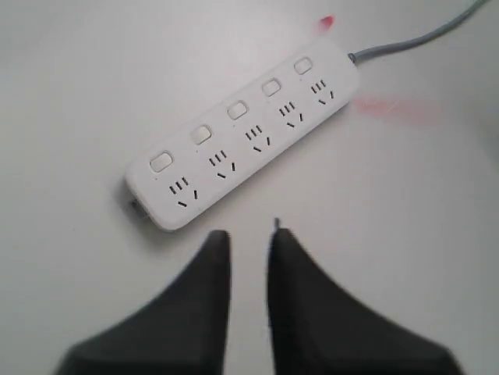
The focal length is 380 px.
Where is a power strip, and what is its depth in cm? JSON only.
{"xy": [219, 148], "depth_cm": 34.3}
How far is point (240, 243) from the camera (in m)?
0.36
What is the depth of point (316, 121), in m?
0.38
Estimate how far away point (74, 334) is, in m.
0.31
